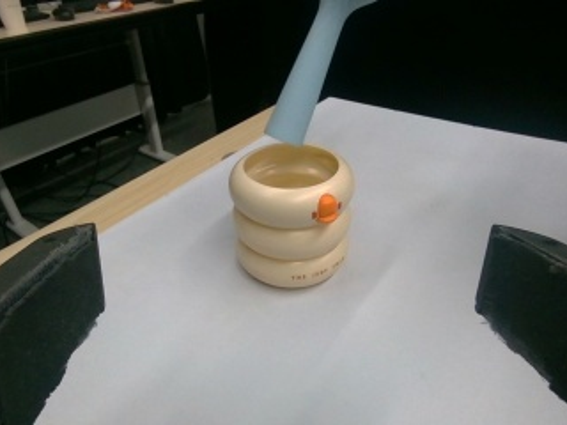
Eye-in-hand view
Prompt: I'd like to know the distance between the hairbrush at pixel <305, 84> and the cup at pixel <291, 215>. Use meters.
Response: Roughly 0.095 m.

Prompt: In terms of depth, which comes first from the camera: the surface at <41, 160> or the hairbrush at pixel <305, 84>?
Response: The hairbrush at pixel <305, 84> is closer.

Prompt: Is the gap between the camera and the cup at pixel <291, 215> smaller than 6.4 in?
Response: No.

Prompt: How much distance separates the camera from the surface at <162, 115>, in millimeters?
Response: About 2382 mm from the camera.

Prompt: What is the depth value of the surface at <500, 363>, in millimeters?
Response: Close to 284 mm.

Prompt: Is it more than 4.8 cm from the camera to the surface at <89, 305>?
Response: Yes.

